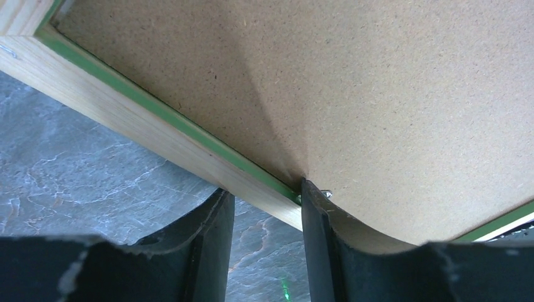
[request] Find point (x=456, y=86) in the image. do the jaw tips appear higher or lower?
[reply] In the image, the jaw tips appear lower than point (x=456, y=86).
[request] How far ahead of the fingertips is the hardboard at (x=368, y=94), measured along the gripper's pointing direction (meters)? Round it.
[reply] Around 0.02 m to go.
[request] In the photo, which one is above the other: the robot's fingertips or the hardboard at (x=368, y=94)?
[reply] The hardboard at (x=368, y=94) appears above the robot's fingertips in the photo.
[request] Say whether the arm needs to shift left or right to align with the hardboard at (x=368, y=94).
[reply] From what I can see, right.
